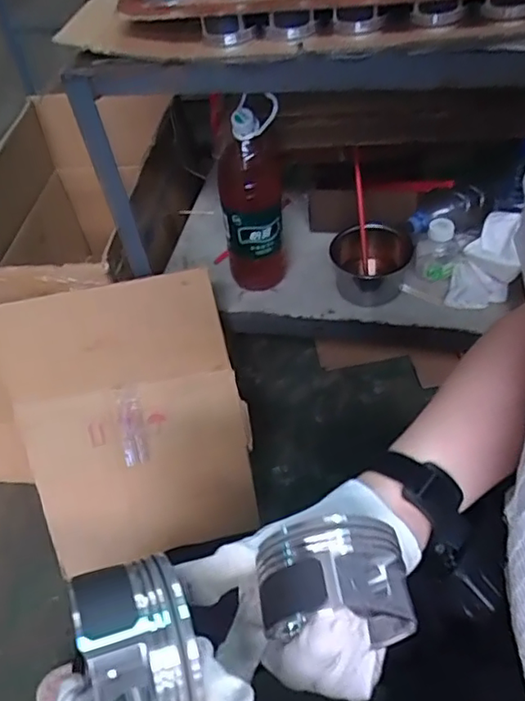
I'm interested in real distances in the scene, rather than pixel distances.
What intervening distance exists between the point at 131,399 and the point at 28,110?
2.214ft

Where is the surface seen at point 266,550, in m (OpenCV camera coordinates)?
(0.002, 0.100, 0.294)

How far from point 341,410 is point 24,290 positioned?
2.348 ft

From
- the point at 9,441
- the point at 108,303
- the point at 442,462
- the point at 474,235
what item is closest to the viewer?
the point at 442,462

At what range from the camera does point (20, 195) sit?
1.362m

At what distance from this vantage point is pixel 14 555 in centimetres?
117.0

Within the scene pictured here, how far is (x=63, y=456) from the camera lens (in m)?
1.048

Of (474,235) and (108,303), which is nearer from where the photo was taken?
(108,303)

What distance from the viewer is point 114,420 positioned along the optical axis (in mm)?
1052

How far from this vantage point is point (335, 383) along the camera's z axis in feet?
4.411

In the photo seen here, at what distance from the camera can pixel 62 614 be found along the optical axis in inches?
43.13

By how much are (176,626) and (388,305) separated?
80.8 cm

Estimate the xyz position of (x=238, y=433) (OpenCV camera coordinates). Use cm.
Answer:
(-4.6, 15.6, 108.7)

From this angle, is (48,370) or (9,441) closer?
(48,370)

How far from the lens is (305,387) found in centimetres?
135.6

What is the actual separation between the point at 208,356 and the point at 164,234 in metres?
0.351

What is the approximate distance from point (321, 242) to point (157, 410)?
1.419ft

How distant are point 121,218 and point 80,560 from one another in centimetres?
61.6

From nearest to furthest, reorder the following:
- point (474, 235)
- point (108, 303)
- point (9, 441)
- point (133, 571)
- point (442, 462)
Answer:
point (133, 571)
point (442, 462)
point (108, 303)
point (474, 235)
point (9, 441)

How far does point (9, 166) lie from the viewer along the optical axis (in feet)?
4.179

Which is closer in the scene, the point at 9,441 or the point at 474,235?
the point at 474,235

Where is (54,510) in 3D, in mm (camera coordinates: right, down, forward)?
(-377, 290, 1043)

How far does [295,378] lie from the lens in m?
1.376
